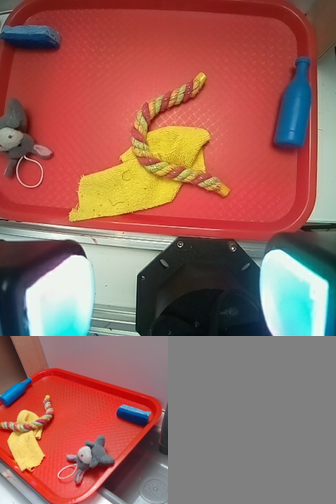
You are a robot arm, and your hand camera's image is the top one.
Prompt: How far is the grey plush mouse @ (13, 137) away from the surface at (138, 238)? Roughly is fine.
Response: About 7 inches.

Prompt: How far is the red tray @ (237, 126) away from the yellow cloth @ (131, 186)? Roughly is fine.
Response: About 6 inches.

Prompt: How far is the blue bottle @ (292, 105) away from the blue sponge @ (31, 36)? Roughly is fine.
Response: About 13 inches.

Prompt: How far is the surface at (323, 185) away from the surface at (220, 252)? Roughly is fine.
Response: About 6 inches.

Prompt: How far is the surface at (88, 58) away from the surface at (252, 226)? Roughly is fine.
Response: About 12 inches.

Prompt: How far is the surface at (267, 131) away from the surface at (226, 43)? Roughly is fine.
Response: About 5 inches.

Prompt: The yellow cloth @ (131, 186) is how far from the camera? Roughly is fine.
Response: About 11 inches.

